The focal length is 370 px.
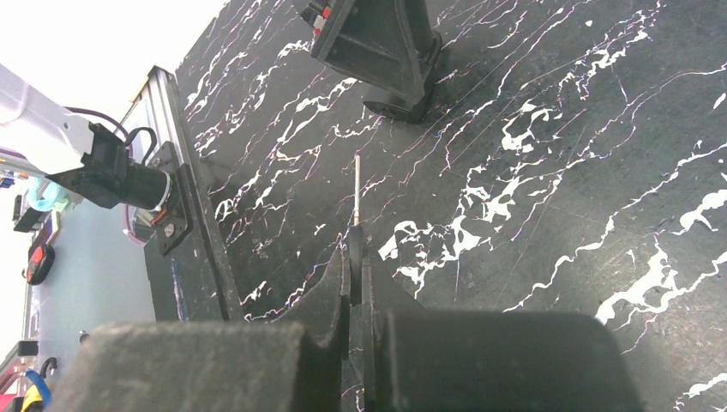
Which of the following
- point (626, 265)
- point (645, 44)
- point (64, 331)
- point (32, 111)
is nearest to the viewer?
point (626, 265)

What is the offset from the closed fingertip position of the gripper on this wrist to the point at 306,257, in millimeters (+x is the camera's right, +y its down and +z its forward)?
(-56, 28, 224)

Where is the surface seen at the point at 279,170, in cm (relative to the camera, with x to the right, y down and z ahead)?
(-9.9, -4.6, 43.3)

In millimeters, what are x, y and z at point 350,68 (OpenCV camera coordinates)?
(-10, -98, 257)

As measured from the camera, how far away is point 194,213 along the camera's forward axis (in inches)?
20.37

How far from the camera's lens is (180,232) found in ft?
1.68

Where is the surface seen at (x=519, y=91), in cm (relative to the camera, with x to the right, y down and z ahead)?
(12.2, -9.3, 29.1)

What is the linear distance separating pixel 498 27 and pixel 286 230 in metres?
0.28

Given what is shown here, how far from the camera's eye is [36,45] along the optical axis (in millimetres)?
625

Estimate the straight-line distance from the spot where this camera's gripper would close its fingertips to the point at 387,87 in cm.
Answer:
16.1

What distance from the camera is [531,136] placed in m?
0.28

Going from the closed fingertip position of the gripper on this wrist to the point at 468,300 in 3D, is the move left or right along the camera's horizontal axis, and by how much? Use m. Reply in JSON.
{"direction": "right", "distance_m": 0.078}

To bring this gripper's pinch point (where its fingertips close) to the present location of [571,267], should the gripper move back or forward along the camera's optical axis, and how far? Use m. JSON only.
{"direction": "forward", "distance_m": 0.090}

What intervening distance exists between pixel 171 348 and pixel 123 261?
68.5 centimetres

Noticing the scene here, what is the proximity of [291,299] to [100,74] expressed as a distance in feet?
2.11

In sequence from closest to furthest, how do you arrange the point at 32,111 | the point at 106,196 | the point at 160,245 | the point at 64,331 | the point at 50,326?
the point at 32,111
the point at 106,196
the point at 160,245
the point at 64,331
the point at 50,326

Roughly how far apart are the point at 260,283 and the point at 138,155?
17.28 inches

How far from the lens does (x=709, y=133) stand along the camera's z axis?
0.711 ft

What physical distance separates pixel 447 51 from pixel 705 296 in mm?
262

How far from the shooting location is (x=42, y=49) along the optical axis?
632 millimetres

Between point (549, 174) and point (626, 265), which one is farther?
point (549, 174)

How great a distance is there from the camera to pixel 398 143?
0.35 metres

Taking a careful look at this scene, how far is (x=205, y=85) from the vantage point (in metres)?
0.60

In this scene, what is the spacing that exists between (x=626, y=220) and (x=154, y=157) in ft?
2.16

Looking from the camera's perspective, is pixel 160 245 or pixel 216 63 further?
pixel 216 63

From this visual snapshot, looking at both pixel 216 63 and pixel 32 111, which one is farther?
pixel 216 63

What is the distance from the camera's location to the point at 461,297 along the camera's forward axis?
0.27 metres
